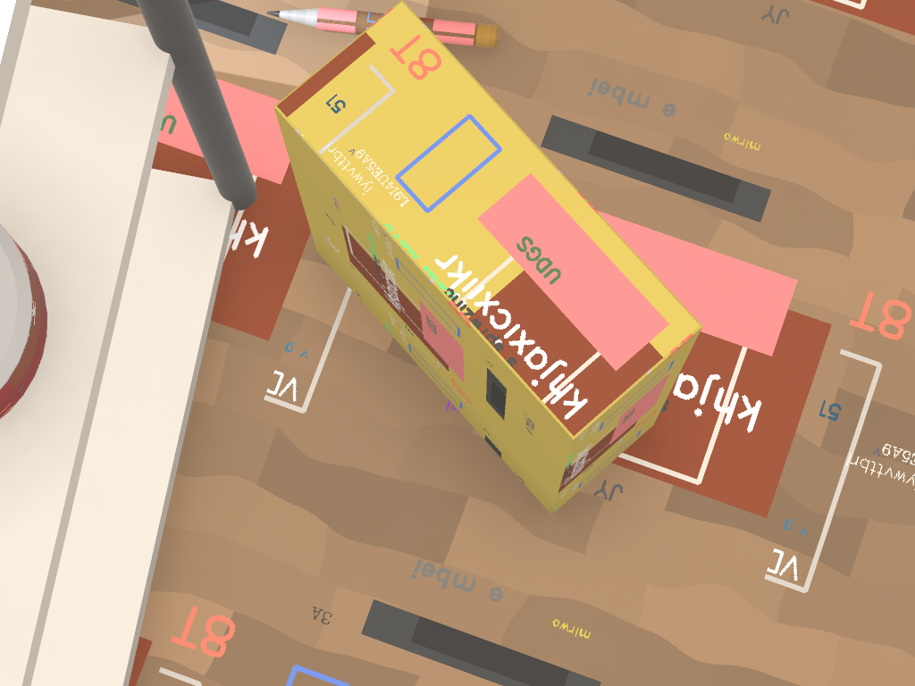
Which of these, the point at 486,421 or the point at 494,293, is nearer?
the point at 494,293

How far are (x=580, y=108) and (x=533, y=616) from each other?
0.230 m

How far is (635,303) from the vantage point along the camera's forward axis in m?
0.752

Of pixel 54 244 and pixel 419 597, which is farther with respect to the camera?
pixel 419 597

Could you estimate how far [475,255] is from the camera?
2.478 feet

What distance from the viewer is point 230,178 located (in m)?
0.930

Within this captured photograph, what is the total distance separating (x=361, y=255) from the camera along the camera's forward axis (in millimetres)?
858

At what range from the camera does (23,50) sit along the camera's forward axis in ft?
2.530

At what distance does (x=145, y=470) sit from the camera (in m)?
0.944

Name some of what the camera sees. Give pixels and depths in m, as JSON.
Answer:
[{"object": "pen", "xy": [367, 18], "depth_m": 0.988}]

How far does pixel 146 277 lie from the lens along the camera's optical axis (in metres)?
0.961

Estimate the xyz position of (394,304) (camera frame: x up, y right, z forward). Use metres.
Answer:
(0.016, -0.025, 0.882)

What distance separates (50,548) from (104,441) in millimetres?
213

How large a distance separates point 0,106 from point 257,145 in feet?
1.384

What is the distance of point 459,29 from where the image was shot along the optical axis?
98.7cm

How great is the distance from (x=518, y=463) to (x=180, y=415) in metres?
0.150

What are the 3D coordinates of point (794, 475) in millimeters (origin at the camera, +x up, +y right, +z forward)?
(-58, 147, 956)

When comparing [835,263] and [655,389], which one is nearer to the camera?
[655,389]
